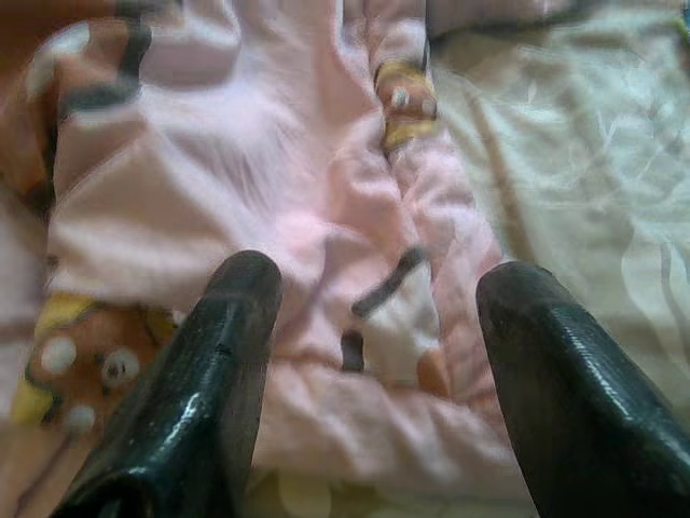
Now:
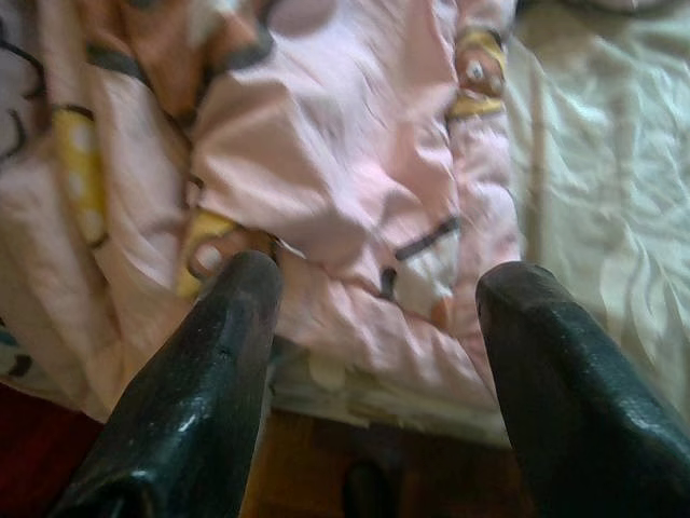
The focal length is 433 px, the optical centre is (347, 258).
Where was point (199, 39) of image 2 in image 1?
[37, 91]
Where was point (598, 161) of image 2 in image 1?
[569, 157]
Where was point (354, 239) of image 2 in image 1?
[292, 300]
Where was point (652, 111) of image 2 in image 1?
[608, 99]
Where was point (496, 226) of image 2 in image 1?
[471, 247]
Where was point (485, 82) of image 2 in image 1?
[415, 106]
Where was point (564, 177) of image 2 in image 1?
[536, 182]
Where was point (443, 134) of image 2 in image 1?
[381, 163]
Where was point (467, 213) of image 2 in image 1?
[431, 240]
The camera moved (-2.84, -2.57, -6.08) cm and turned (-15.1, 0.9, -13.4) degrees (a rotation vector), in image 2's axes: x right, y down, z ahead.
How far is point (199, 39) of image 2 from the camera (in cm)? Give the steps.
In image 1: (37, 91)
Lens distortion: small
With the camera's turn undone = (37, 91) rotated by (15.1, -0.9, 13.4) degrees = (39, -149)
Parallax in y = -149 - 39 = -188 px
Pixels from centre = -149 - 258 = -407 px
Depth = (focal length · move down - pixels from centre · move ahead) / parallax = (433 · (-2.57) - (-407) · (-6.08)) / (-188) = (-1112.81 - 2474.56) / (-188) = -3587.37 / (-188) = 19.1 cm
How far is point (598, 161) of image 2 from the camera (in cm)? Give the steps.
In image 1: (569, 157)
Lens distortion: small
With the camera's turn undone = (569, 157) rotated by (15.1, -0.9, 13.4) degrees = (612, 89)
Parallax in y = 89 - 161 = -72 px
Pixels from centre = 89 - 258 = -169 px
Depth = (focal length · move down - pixels from centre · move ahead) / parallax = (433 · (-2.57) - (-169) · (-6.08)) / (-72) = (-1112.81 - 1027.52) / (-72) = -2140.33 / (-72) = 29.7 cm
